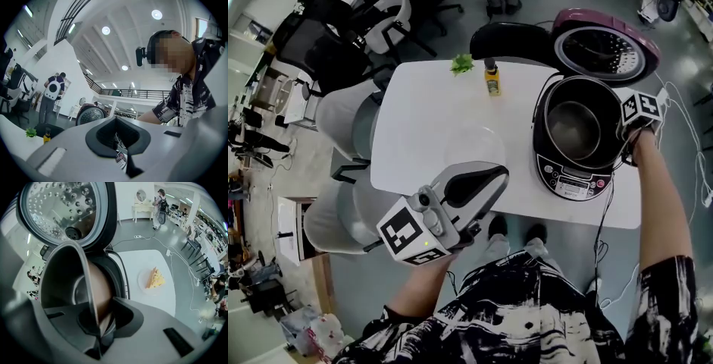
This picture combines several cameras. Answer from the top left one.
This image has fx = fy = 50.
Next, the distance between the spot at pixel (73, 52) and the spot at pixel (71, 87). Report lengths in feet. 7.3ft
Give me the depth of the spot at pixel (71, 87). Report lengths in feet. 8.5ft
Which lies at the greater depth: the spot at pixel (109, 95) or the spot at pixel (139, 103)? The spot at pixel (109, 95)
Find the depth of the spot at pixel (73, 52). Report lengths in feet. 7.9ft
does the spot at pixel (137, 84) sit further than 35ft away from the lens No
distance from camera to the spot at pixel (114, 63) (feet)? 20.6ft
